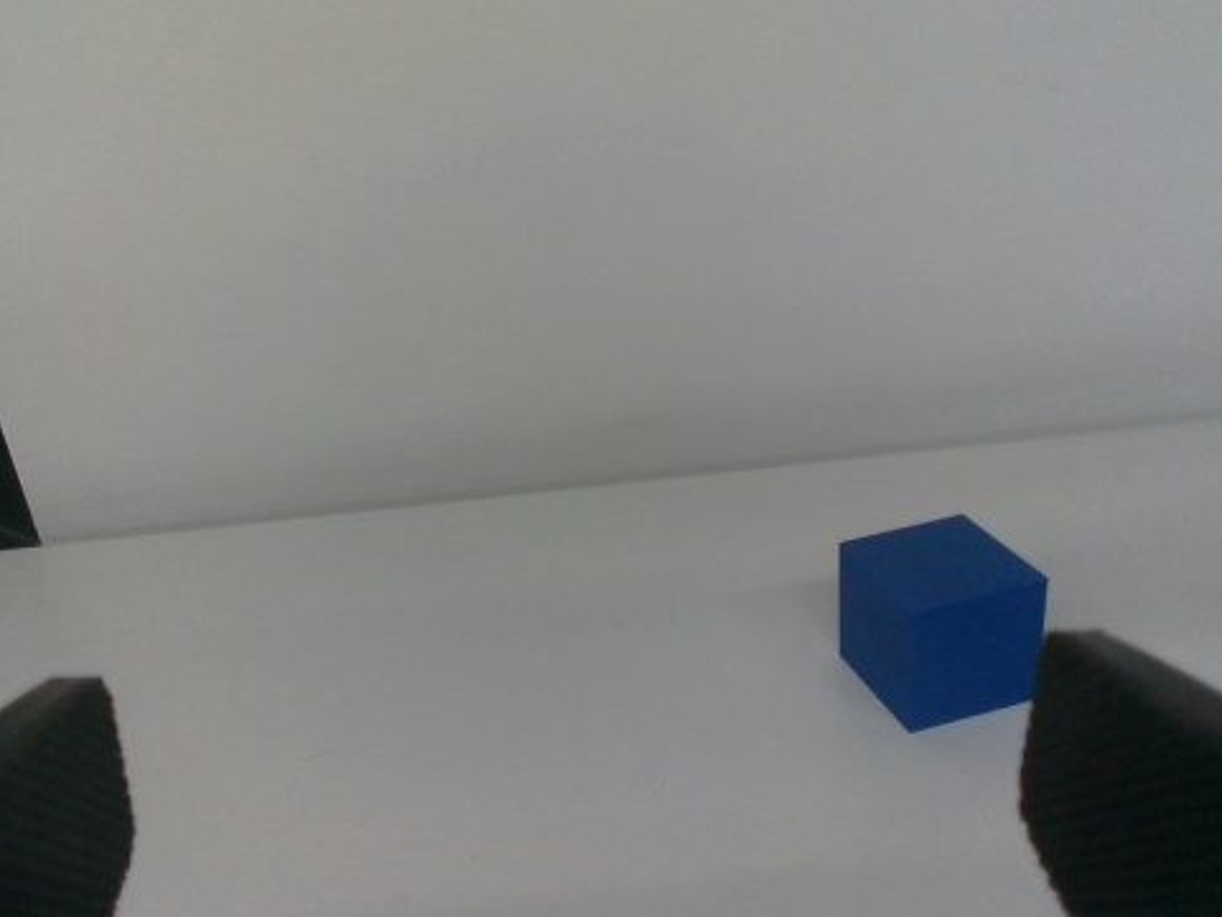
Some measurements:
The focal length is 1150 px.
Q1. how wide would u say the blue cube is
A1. 0.076 m

